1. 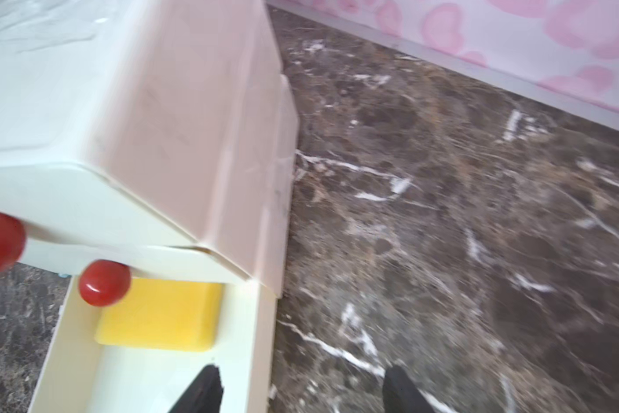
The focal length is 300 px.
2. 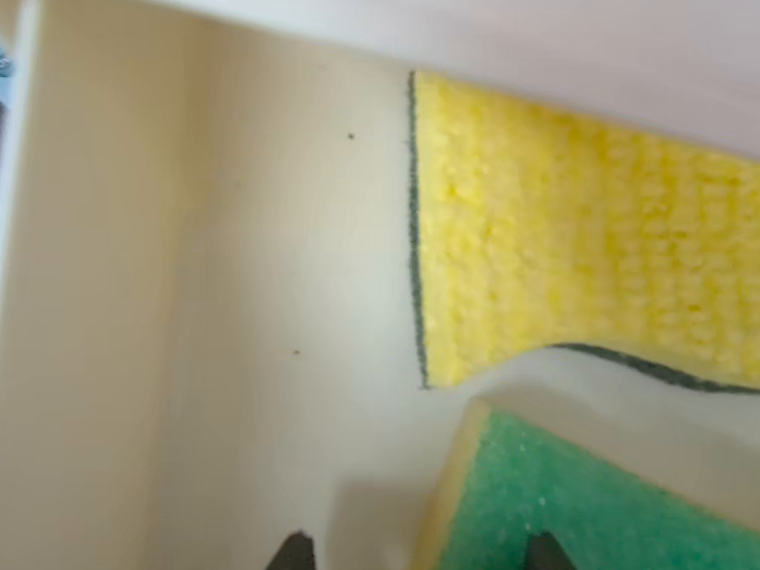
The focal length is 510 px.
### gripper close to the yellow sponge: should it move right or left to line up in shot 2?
Right

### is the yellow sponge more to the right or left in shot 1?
Left

